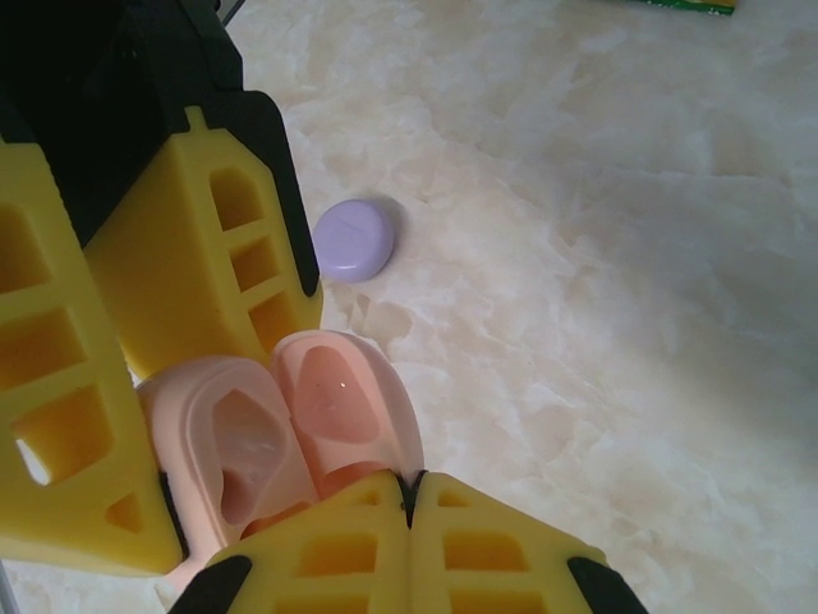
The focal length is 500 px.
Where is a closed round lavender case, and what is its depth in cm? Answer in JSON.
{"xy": [354, 238], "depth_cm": 27.8}
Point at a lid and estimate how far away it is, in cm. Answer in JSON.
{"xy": [339, 390], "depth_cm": 9.2}
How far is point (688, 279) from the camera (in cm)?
23.1
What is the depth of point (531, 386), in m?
0.240
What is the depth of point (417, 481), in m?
0.086
